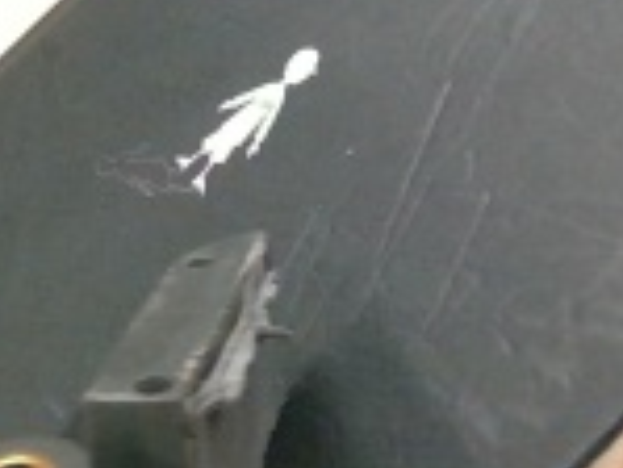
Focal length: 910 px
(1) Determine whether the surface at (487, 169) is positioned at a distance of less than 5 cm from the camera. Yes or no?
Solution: no
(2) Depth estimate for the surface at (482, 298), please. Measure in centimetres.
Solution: 9.2 cm
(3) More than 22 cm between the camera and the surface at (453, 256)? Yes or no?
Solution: no
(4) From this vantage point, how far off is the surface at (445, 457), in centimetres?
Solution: 8.7 cm
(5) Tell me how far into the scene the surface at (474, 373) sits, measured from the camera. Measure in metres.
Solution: 0.089 m
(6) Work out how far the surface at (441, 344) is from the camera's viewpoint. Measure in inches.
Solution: 3.7 in
